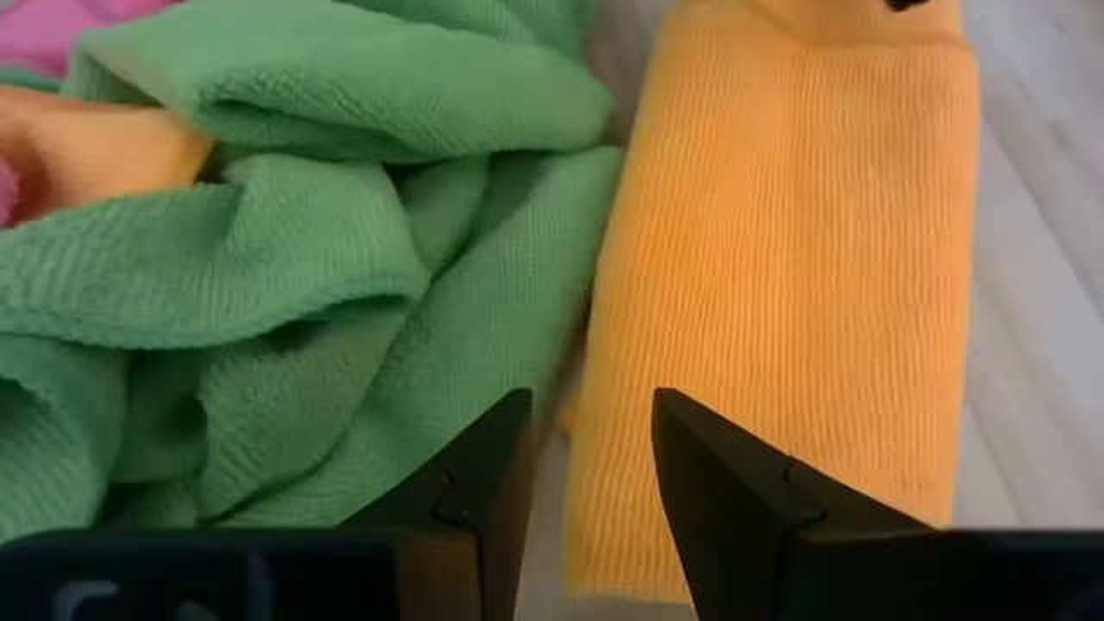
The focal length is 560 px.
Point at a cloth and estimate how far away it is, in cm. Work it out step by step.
Position in the image: (784, 282)
Endpoints: (595, 288), (967, 310)
Size in pixels = sqrt((967 - 595)**2 + (310 - 288)**2) = 373 px
Real size ~ 10.0 cm
Distance = focal length * real size / size in pixels = 560 * 10.0 / 373 = 15.0 cm
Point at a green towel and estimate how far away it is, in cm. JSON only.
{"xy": [269, 325], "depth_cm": 10.6}
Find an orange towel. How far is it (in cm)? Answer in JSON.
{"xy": [90, 152], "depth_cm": 12.0}
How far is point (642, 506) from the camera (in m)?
0.12
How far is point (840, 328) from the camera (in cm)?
15.0
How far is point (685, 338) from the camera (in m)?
0.14
